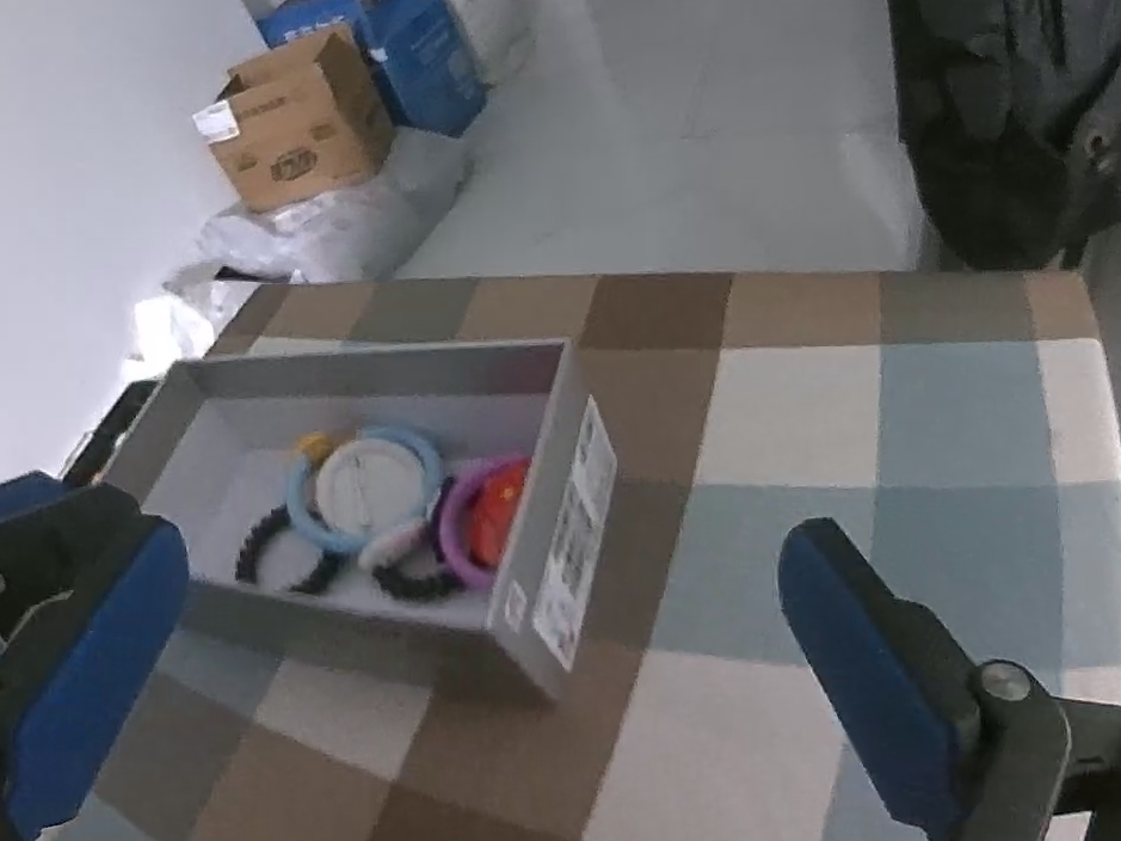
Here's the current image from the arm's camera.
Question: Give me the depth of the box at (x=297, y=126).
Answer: 1126mm

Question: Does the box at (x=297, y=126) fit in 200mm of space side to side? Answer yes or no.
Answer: no

